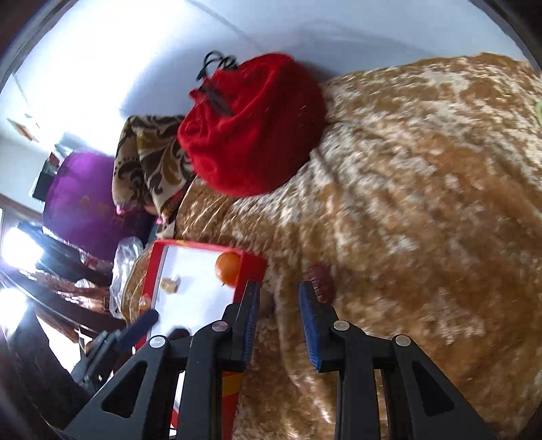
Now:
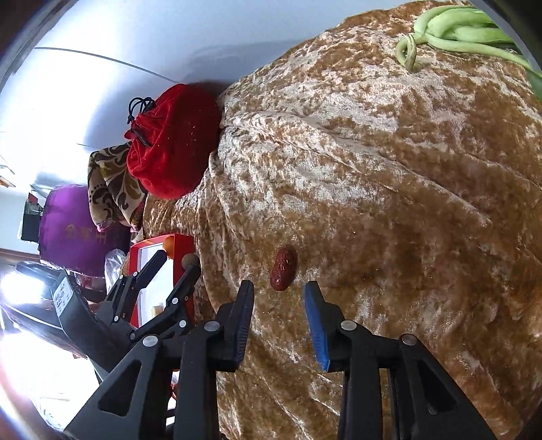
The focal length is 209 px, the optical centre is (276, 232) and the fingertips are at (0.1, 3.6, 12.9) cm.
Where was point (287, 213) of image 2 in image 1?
[451, 265]
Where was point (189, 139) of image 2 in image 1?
[295, 120]
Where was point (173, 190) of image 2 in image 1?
[244, 185]
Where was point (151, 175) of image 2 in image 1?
[222, 155]
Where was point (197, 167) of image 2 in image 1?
[291, 163]
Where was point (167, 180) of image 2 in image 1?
[248, 169]
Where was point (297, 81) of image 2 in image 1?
[447, 99]
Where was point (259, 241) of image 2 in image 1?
[400, 293]
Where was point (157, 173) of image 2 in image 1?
[236, 155]
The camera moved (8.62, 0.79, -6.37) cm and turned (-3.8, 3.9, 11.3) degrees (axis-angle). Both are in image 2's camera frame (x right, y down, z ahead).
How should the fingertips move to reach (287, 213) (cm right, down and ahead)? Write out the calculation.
In image 1: (451, 265)
Lens distortion: too large to triangulate
Depth by eye ~ 15.7 cm
Right of the camera = (x - centre x) * depth / focal length = (287 - 276) * 15.7 / 209 = 0.8 cm
Down from the camera = (y - centre y) * depth / focal length = (213 - 232) * 15.7 / 209 = -1.4 cm
Offset = (right, down, depth) - fingertips = (0.8, -1.4, 15.7) - (0.1, 3.6, 12.9) = (0.7, -5.0, 2.8) cm
If I closed now, would that point be between the fingertips? no
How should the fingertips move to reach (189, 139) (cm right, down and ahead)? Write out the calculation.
In image 1: (295, 120)
Lens distortion: too large to triangulate
Depth by eye ~ 21.0 cm
Right of the camera ~ -10.2 cm
Down from the camera ~ -10.8 cm
Offset = (right, down, depth) - fingertips = (-10.2, -10.8, 21.0) - (0.1, 3.6, 12.9) = (-10.3, -14.4, 8.1) cm
If I closed now, would that point be between the fingertips? no
